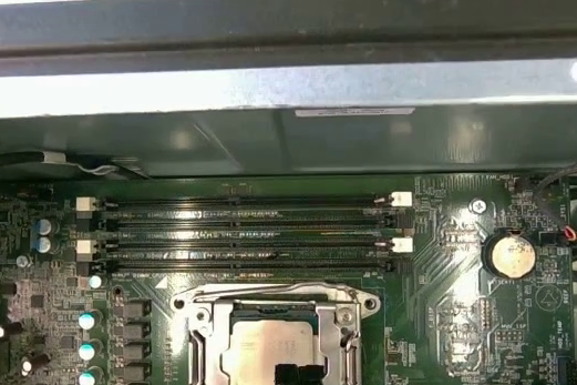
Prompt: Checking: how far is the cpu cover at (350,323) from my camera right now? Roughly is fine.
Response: 21cm

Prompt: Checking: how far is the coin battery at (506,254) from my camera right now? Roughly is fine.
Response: 20cm

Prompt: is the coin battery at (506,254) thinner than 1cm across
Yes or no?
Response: no

